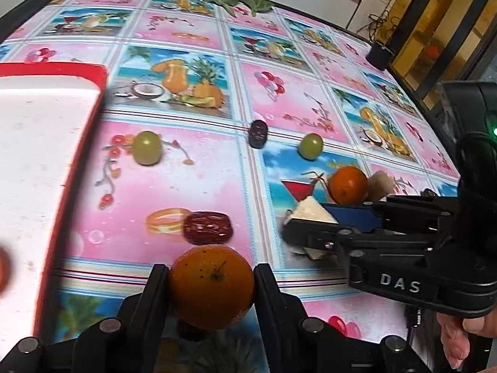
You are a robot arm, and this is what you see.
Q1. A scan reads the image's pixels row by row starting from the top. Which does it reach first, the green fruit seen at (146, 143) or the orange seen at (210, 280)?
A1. The green fruit

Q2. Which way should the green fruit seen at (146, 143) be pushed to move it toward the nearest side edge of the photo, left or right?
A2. Left

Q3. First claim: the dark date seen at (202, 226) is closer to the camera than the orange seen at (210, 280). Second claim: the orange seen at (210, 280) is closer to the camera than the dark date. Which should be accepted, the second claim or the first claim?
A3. The second claim

